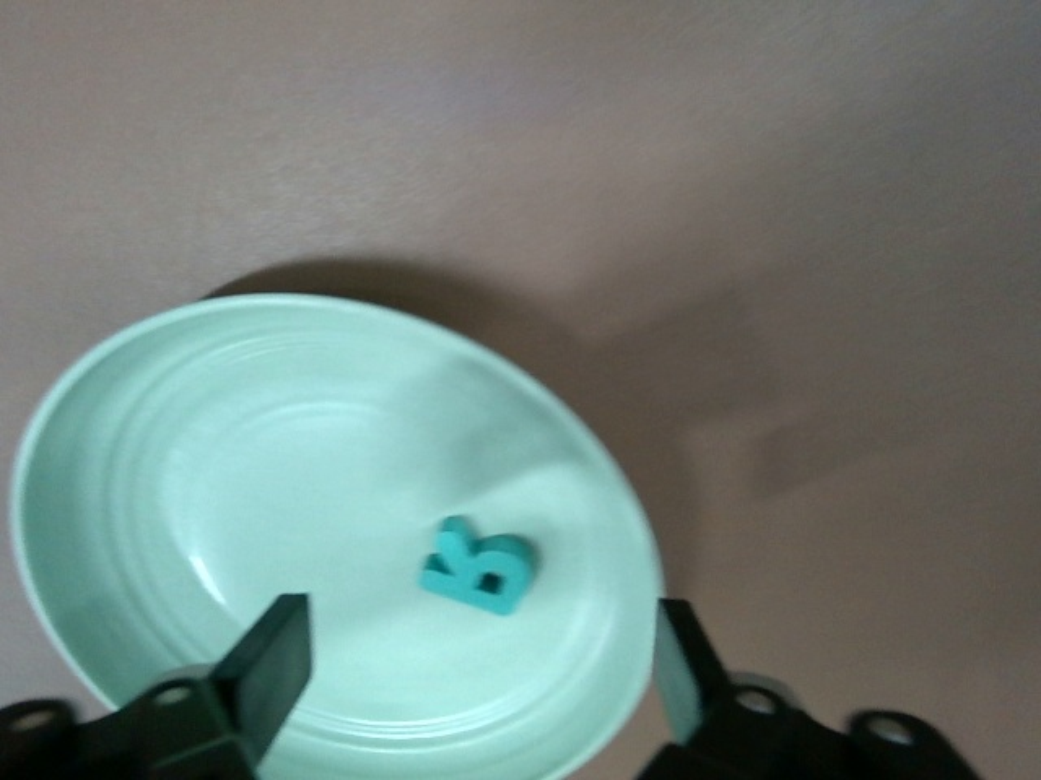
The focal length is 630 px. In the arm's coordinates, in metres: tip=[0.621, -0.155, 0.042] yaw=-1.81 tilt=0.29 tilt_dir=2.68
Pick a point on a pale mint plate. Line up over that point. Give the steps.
Pale mint plate: at (196, 472)
Where the gripper would land: (500, 551)
Error right in the image ≈ -0.099 m
Error up in the image ≈ 0.022 m
Image right, in the arm's axes = (cos(yaw), sin(yaw)) = (cos(-1.81), sin(-1.81)) = (-0.237, -0.972)
Image up, in the arm's axes = (-sin(yaw), cos(yaw)) = (0.972, -0.237)
Move = error right × image right + error up × image up = -0.099 × (-0.237, -0.972) + 0.022 × (0.972, -0.237) = (0.045, 0.091) m
New position = tip + move = (0.621, -0.155) + (0.045, 0.091) = (0.666, -0.064) m
Length of the move = √(0.045² + 0.091²) = 0.102 m
Lined up already (within 0.02 m)? 0.102 ≥ 0.02, so no
